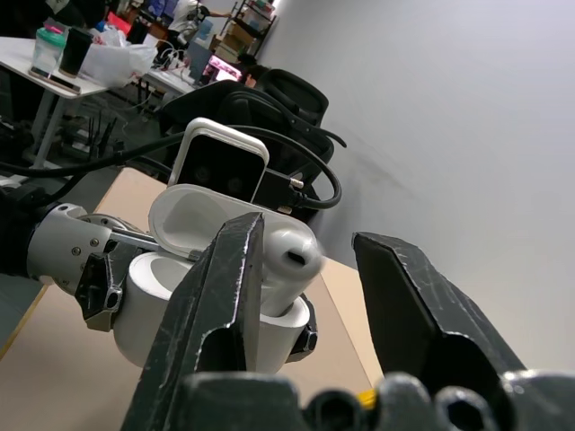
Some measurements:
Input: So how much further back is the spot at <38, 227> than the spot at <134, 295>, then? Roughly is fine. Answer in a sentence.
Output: Measured from the camera, the spot at <38, 227> sits behind the spot at <134, 295> by 89 millimeters.
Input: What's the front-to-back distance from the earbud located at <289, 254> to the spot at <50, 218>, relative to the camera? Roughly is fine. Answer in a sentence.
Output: The spot at <50, 218> is more remote from the camera than the earbud located at <289, 254> by 100 millimeters.
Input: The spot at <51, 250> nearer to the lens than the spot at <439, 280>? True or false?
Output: false
